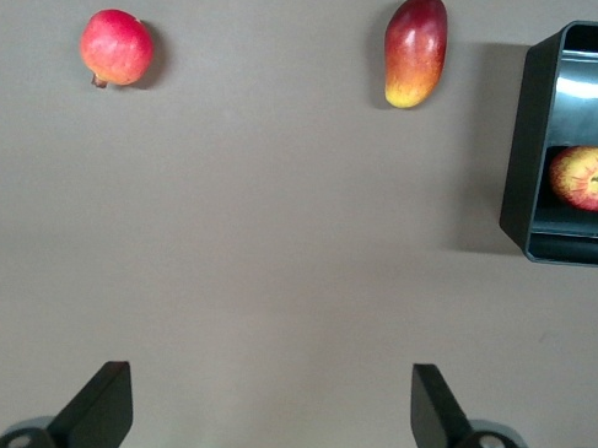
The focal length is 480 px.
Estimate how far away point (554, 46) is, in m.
0.47
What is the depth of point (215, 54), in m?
0.57
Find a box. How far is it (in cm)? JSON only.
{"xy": [593, 80], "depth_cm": 55.7}
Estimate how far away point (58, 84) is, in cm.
58.4
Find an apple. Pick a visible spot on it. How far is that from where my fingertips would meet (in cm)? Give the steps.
Where the fingertips would meet: pixel (271, 388), depth: about 16.4 cm
Apple: pixel (587, 176), depth: about 51.0 cm
Ahead = object depth - fingertip depth = 51.0 - 16.4 = 34.6 cm
Right of the fingertips: about 32.0 cm
Down from the fingertips: about -9.8 cm
Straight-line distance = sqrt(ahead^2 + right^2 + down^2) = sqrt(34.6^2 + 32.0^2 + (-9.8)^2) = 48.1 cm
